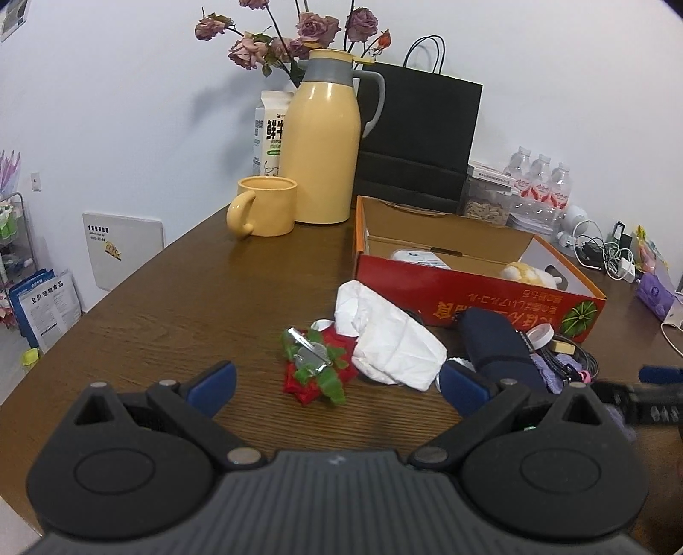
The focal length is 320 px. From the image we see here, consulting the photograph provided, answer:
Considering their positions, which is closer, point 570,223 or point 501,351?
point 501,351

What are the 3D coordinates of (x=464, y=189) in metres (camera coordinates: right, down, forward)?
(0.274, -0.207, 0.636)

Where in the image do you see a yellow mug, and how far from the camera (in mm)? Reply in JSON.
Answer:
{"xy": [264, 206], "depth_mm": 460}

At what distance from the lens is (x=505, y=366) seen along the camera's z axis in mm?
229

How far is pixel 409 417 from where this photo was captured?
0.741 ft

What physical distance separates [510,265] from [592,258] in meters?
0.553

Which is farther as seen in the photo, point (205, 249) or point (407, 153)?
point (407, 153)

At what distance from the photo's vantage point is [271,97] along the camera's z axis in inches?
21.64

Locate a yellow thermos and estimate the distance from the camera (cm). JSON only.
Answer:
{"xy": [327, 141], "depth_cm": 48.9}

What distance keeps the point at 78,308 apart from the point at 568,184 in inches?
75.23

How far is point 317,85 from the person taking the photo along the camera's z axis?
1.500 ft

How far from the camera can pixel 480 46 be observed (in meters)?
0.553

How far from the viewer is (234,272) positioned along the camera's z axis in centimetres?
38.2

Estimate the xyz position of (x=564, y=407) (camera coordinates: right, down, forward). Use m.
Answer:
(0.066, 0.036, 0.071)

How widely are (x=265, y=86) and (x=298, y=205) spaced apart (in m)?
0.409

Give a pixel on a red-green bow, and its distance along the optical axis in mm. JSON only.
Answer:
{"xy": [317, 369], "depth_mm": 217}

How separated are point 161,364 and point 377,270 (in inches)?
8.39

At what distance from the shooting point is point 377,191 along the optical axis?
0.663 meters

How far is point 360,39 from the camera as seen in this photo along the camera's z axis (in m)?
0.465

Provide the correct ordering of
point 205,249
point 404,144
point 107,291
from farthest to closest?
1. point 107,291
2. point 404,144
3. point 205,249

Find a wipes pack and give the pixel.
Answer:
[421,258]

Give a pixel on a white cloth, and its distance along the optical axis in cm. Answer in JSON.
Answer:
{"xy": [386, 339], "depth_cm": 26.5}
